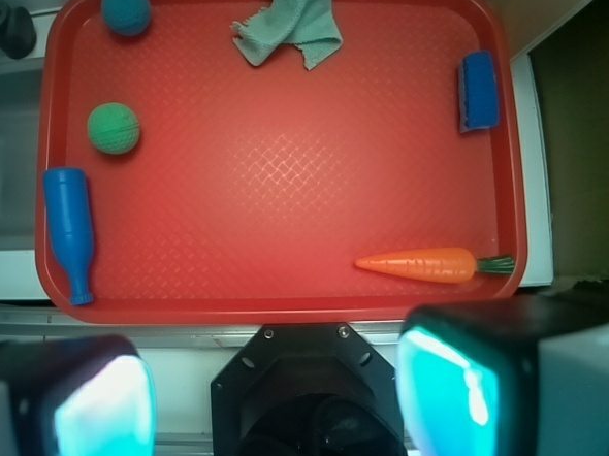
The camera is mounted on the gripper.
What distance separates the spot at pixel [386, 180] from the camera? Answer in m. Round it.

0.30 m

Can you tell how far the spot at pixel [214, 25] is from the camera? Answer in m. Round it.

0.30 m

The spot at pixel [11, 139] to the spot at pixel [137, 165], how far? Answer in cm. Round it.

13 cm

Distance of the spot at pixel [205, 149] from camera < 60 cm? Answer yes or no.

yes

